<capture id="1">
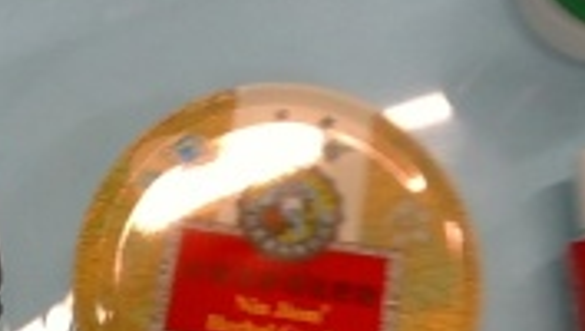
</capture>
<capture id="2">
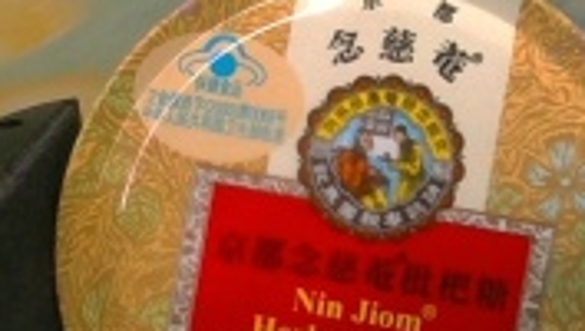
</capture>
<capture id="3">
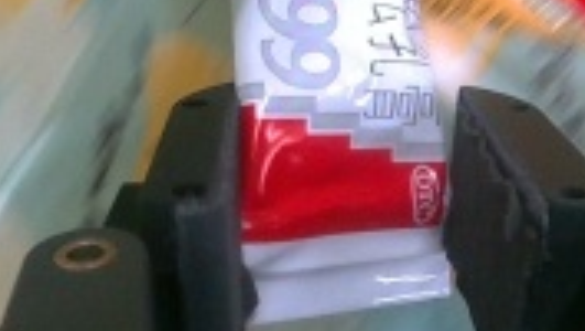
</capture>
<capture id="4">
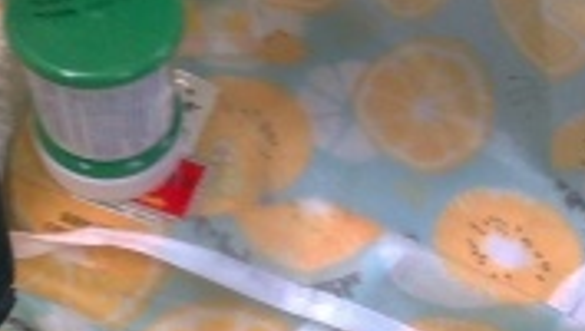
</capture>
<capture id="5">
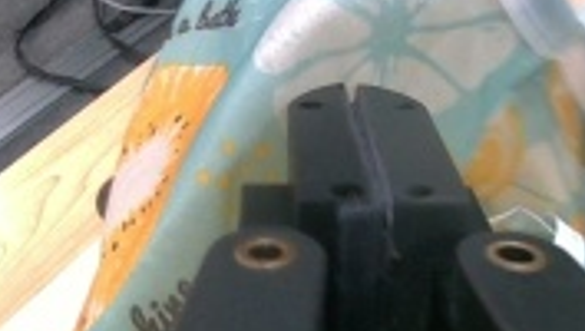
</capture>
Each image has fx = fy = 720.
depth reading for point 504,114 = 0.145 meters
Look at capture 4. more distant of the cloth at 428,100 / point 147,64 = The cloth at 428,100
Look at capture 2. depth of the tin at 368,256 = 0.071 meters
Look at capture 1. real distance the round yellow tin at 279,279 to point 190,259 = 0.015 meters
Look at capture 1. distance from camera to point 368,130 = 0.130 meters
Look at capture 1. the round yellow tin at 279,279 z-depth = 0.121 meters
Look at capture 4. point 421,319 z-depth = 0.190 meters
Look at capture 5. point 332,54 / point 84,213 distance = 0.365 meters
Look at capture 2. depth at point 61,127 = 0.086 meters
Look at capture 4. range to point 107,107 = 0.164 meters
